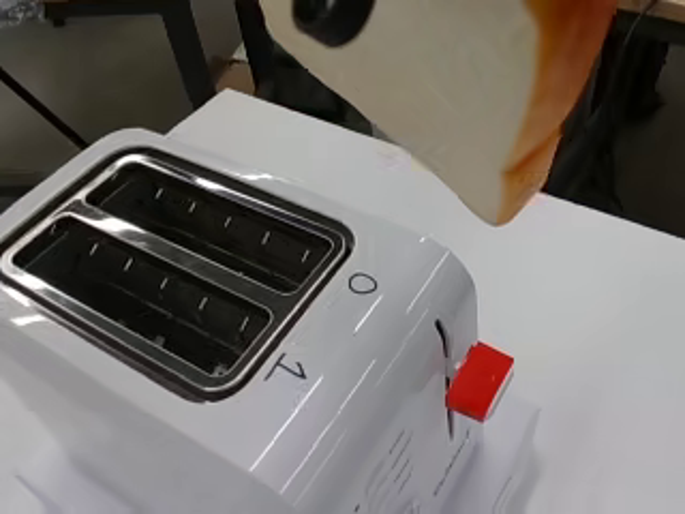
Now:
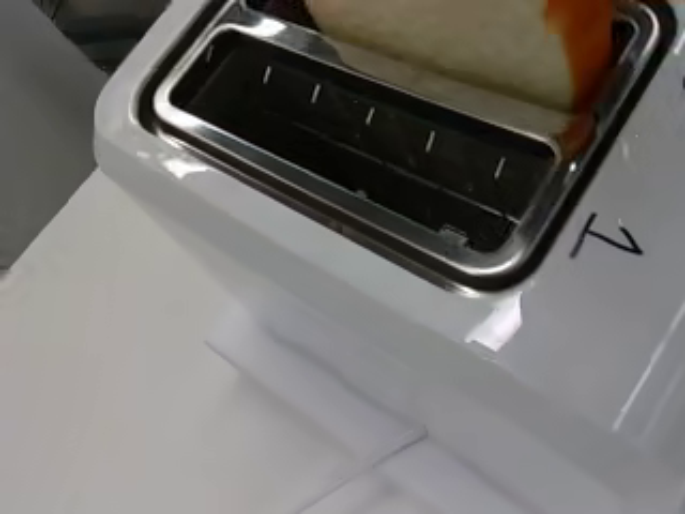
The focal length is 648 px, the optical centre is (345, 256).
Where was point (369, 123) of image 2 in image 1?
[162, 287]
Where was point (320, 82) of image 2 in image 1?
[132, 257]
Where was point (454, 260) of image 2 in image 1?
[198, 382]
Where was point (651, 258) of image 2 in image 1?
[310, 380]
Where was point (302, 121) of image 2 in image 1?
[117, 283]
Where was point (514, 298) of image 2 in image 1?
[227, 404]
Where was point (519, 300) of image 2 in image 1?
[230, 407]
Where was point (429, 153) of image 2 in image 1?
[202, 311]
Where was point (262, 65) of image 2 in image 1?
[91, 242]
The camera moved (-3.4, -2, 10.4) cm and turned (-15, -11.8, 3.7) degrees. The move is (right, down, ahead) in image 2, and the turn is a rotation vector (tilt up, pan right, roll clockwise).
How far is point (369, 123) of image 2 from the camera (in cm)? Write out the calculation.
Match in image 1: (162, 287)
Lens distortion: small
With the camera's turn undone = (162, 287) rotated by (15, 11.8, -3.7) degrees = (295, 124)
Disparity in x = 295 − 369 = -74 px
Pixels from centre = 295 − 345 = -50 px
Depth = (focal length × move right − pixels from centre × move ahead) / disparity = (648 × (-3.4) − (-50) × 10.4) / (-74) = (-2203.2 − (-520)) / (-74) = -1683.2 / (-74) = 22.7 cm
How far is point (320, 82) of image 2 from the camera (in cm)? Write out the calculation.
Match in image 1: (132, 257)
Lens distortion: small
With the camera's turn undone = (132, 257) rotated by (15, 11.8, -3.7) degrees = (264, 96)
Disparity in x = 264 − 320 = -56 px
Pixels from centre = 264 − 345 = -81 px
Depth = (focal length × move right − pixels from centre × move ahead) / disparity = (648 × (-3.4) − (-81) × 10.4) / (-56) = (-2203.2 − (-842.4)) / (-56) = -1360.8 / (-56) = 24.3 cm
